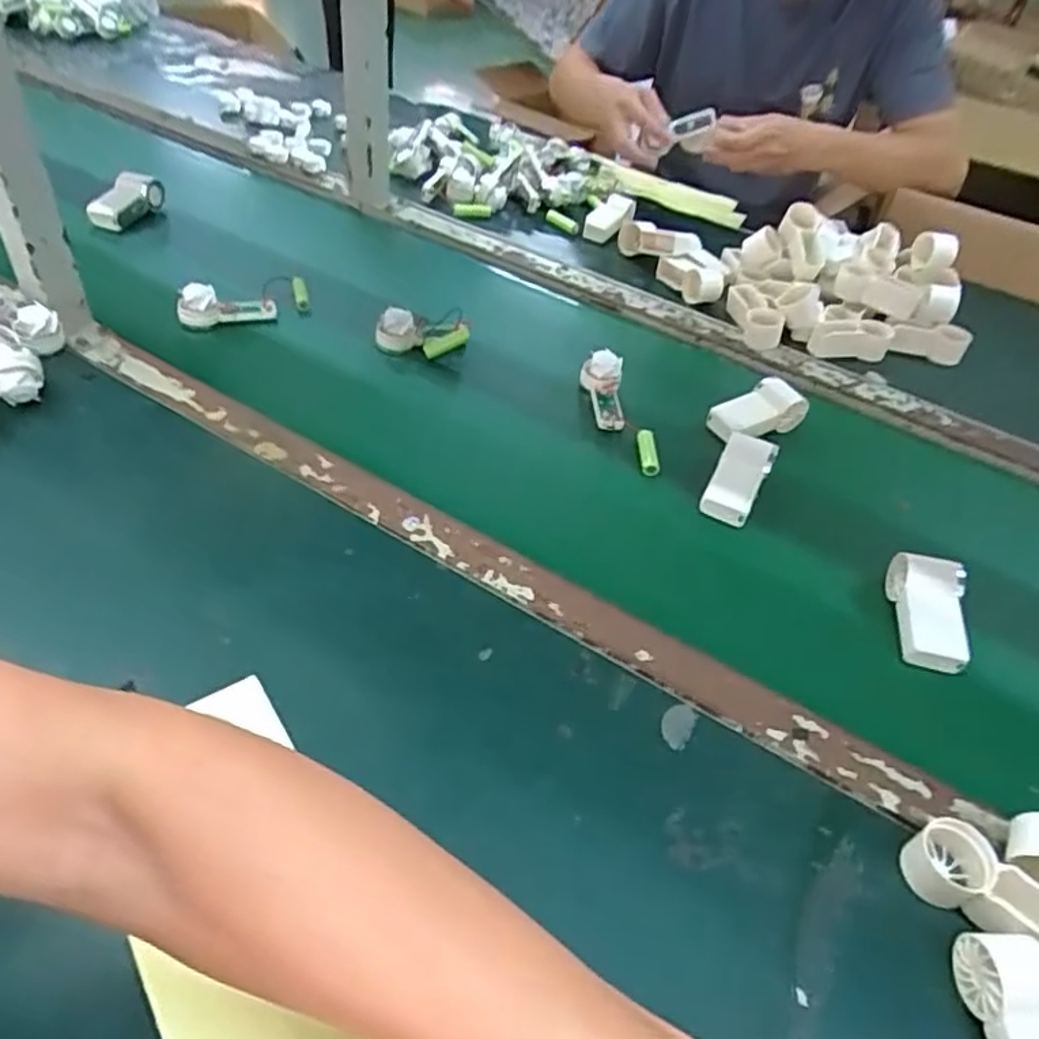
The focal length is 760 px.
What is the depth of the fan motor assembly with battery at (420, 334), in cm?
79.8
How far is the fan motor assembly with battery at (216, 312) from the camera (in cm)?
81.0
